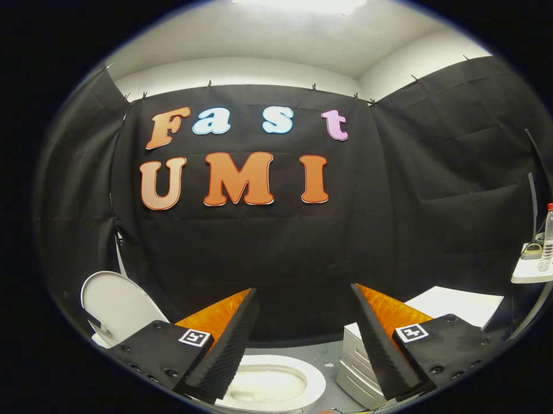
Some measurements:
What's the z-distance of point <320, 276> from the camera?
Close to 104.8 cm.
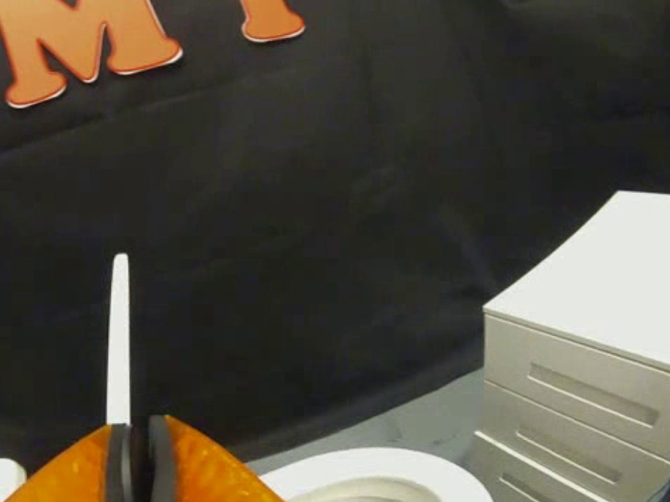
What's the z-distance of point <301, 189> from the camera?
Close to 107.3 cm.
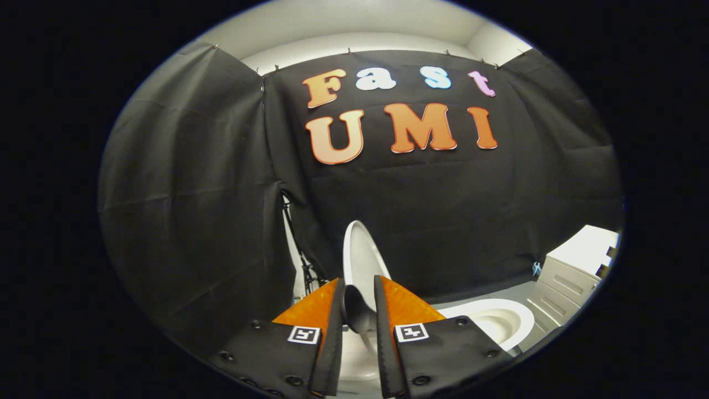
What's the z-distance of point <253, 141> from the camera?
Close to 86.2 cm.
